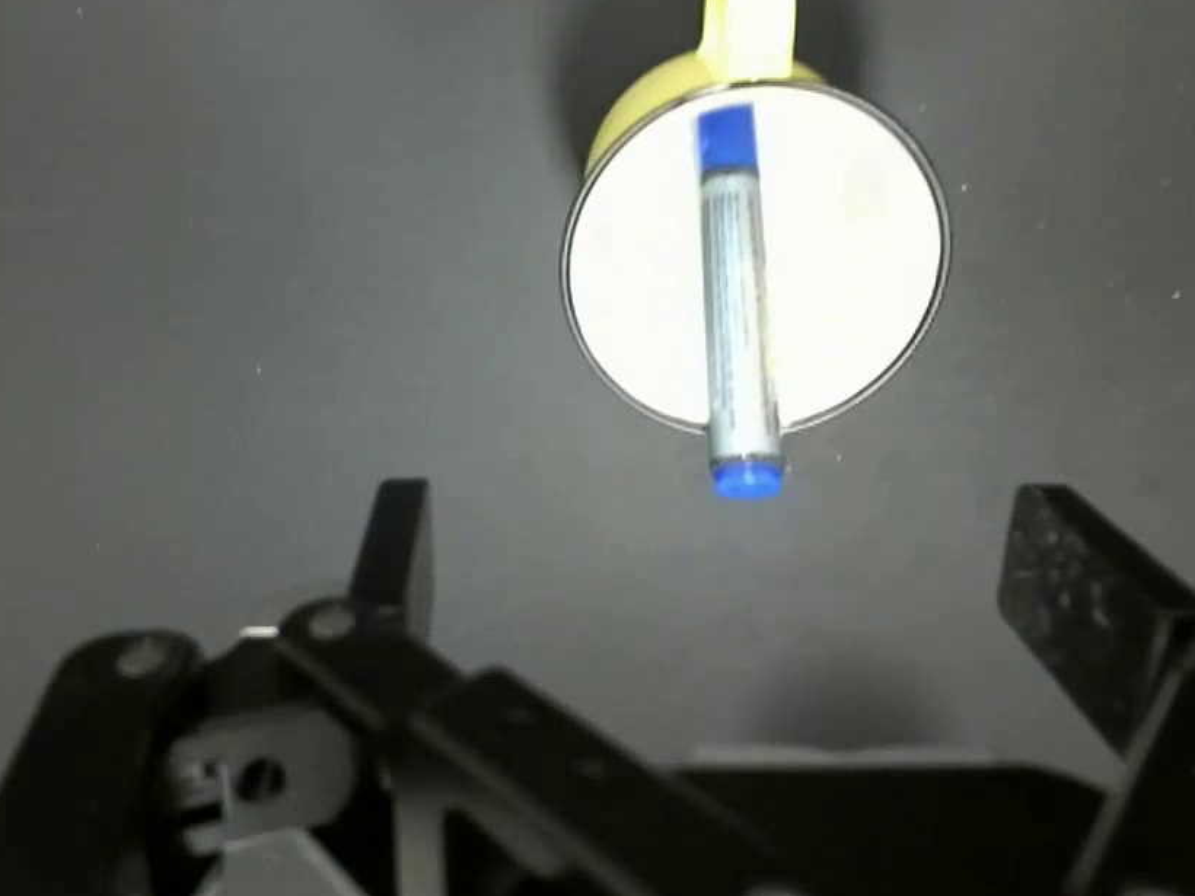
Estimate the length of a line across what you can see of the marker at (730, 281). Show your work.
True size ≈ 9.8 cm
Opposite edges: (717, 113), (749, 499)
Apparent size = √((749 − 717)² + (499 − 113)²) = 387 px
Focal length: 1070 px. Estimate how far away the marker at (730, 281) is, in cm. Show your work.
Distance from the camera = focal length × true size / apparent size = 1070 × 9.8 / 387 = 27.1 cm
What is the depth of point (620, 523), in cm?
41.5
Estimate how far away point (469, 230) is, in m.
0.367
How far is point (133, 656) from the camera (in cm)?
10.5
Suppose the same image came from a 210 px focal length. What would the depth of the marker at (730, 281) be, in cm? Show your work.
Distance from the camera = focal length × true size / apparent size = 210 × 9.8 / 387 = 5.3 cm
